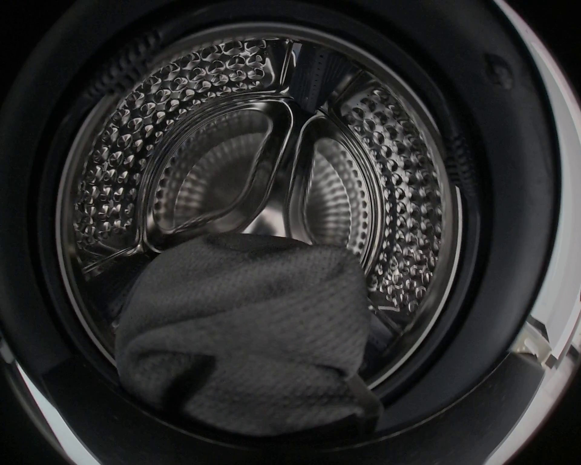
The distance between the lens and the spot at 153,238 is 248 millimeters.
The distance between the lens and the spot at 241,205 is 259 millimeters.
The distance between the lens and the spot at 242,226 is 258 millimeters.
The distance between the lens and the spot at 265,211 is 261 millimeters.
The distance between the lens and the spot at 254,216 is 260 millimeters.
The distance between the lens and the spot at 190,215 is 260 millimeters.
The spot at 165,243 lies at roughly 254 millimeters from the camera.
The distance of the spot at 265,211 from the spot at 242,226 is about 46 millimeters.
